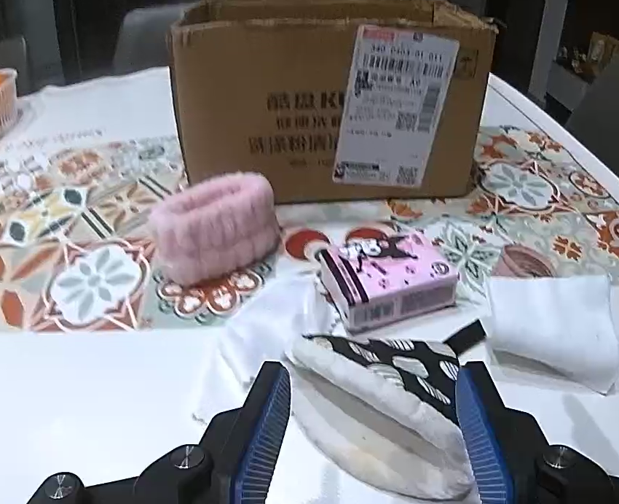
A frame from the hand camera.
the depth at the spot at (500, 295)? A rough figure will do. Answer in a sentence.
The depth of the spot at (500, 295) is 22 centimetres.
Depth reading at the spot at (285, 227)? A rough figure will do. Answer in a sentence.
In camera coordinates, the spot at (285, 227) has a depth of 34 centimetres.
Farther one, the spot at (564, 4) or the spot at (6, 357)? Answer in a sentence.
Of the spot at (564, 4) and the spot at (6, 357), the more remote from the camera is the spot at (564, 4).
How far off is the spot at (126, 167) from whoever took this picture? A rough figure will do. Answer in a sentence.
From the lens, the spot at (126, 167) is about 43 centimetres away.
